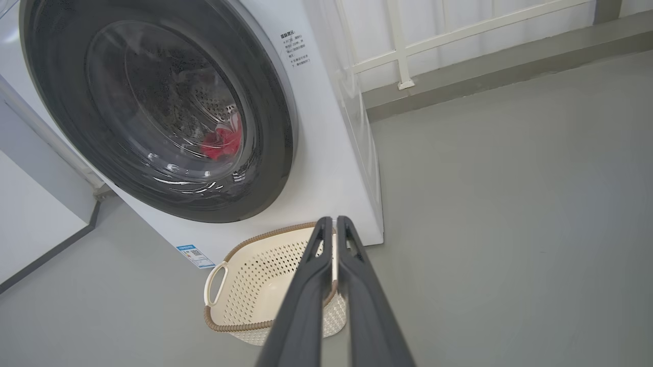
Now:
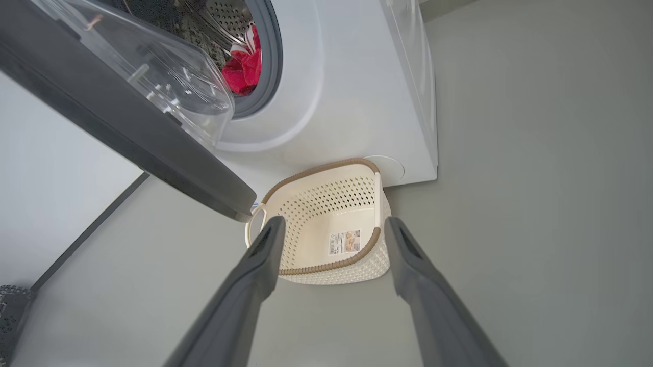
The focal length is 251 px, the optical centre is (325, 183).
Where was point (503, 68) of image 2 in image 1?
[429, 159]
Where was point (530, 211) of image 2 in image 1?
[455, 269]
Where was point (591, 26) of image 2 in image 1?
[487, 133]
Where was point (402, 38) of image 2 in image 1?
[354, 134]
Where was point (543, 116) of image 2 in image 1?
[459, 196]
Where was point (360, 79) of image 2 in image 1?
[323, 159]
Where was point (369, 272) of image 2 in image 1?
[325, 327]
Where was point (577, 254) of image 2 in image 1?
[492, 303]
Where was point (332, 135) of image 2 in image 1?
[297, 201]
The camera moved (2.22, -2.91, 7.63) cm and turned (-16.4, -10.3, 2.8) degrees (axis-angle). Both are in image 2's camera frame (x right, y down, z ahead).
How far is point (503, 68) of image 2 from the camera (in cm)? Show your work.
Same point in image 1: (429, 159)
Lens distortion: small
With the camera's turn undone = (429, 159) rotated by (16.4, 10.3, -2.8) degrees = (495, 68)
Disparity in x = 495 - 503 = -8 px, too small to triangulate
Depth by eye ≈ 61.7 cm
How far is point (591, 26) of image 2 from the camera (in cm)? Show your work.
Same point in image 1: (487, 133)
Lens distortion: too large to triangulate
Depth by eye ≈ 55.1 cm
